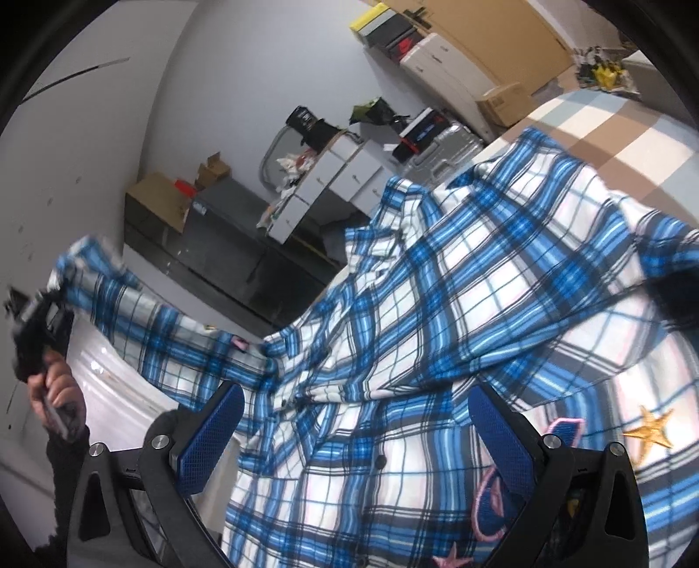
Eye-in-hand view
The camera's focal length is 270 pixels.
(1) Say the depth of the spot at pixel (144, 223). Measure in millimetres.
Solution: 1825
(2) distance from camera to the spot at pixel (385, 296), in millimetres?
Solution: 310
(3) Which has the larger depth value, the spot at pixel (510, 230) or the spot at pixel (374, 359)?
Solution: spot at pixel (374, 359)
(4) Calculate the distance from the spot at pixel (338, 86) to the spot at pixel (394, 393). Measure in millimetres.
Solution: 1865
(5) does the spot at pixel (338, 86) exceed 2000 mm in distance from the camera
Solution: No
